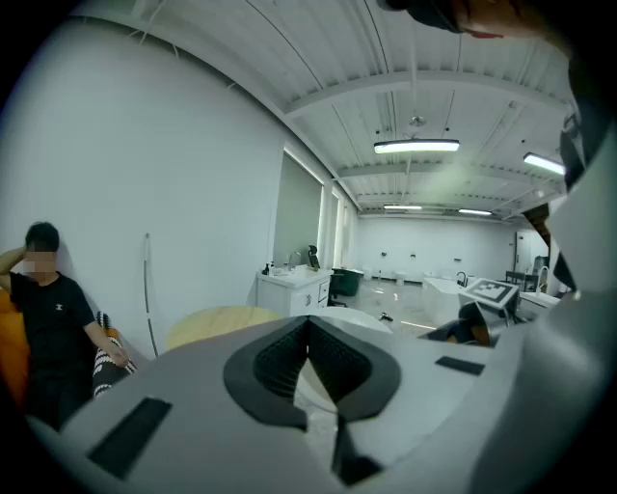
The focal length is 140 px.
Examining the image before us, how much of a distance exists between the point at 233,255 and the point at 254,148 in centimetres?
114.6

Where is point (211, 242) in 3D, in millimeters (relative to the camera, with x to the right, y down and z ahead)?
(-789, -38, 1074)

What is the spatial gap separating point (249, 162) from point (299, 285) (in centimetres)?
132.4

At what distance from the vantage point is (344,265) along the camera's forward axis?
4.452 metres

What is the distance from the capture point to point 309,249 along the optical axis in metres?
2.569

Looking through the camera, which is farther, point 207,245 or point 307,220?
point 307,220

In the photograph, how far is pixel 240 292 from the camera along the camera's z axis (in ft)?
4.385

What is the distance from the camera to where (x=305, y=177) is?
2.468 m

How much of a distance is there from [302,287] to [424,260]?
489.1 centimetres

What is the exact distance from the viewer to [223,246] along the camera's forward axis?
116.8 centimetres

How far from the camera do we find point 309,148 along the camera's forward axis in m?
2.036

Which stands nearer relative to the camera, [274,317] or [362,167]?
[274,317]

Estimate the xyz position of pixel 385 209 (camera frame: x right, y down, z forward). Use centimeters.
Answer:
(271.2, -130.6, 464.7)

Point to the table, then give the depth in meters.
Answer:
(216, 323), 0.615 meters

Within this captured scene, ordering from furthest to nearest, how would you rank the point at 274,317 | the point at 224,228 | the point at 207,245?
1. the point at 224,228
2. the point at 207,245
3. the point at 274,317

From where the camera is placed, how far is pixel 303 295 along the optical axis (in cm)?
146.8

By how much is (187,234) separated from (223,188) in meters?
0.496

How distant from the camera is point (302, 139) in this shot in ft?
6.001
